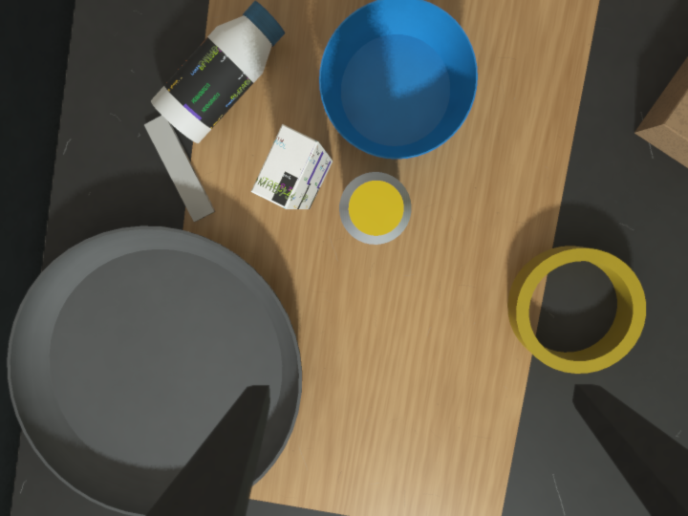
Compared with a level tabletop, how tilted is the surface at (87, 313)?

0°.

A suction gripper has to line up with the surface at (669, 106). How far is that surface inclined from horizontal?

89°.

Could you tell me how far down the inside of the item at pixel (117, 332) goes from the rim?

2.3 centimetres.

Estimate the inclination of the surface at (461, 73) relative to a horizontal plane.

68°.

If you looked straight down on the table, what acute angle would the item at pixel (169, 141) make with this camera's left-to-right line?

64°.

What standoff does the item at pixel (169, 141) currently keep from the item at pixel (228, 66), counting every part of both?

0.5 centimetres.

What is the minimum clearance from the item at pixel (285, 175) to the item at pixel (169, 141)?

5.7 centimetres.

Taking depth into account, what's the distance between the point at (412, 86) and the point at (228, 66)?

13.6 centimetres.

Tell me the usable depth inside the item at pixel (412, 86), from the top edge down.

3.4 centimetres.

